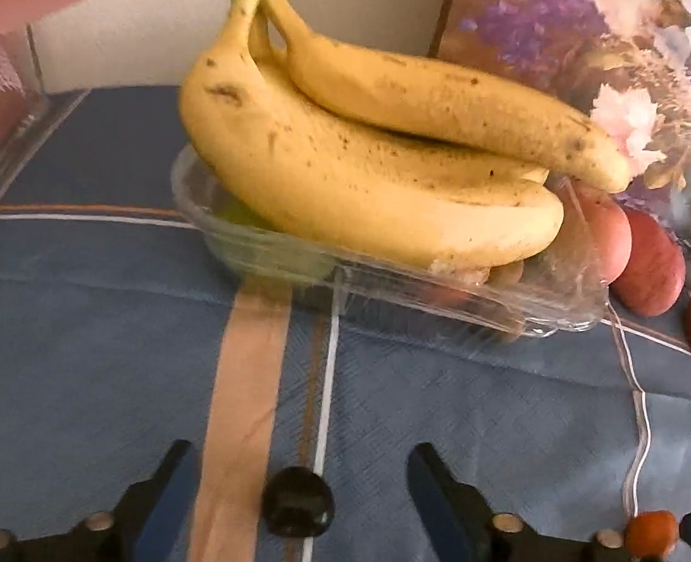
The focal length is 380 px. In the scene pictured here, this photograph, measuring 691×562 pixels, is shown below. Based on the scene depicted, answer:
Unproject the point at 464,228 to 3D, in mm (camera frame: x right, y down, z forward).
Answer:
(43, -20, 133)

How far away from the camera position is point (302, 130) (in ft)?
0.414

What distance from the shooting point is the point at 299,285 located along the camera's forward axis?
15.3cm

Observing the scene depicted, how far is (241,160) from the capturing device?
0.117m

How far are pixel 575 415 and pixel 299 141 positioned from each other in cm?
18.9

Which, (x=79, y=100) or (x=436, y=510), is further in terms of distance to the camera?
(x=79, y=100)

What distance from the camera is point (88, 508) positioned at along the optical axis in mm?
101

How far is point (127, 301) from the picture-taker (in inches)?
6.09

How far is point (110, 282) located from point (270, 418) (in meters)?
0.102

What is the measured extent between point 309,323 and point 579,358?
16.1cm

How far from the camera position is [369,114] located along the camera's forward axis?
147 mm

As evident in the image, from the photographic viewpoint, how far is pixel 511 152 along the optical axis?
156mm

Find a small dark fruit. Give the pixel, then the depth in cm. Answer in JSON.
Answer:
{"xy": [296, 502], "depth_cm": 11.0}

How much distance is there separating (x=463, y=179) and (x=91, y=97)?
0.313 metres

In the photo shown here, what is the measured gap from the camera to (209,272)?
17.2 centimetres

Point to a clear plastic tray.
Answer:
(416, 287)

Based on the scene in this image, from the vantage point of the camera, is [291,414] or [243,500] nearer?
[243,500]

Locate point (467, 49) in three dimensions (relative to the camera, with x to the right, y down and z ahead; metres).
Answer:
(0.076, -0.141, 0.189)
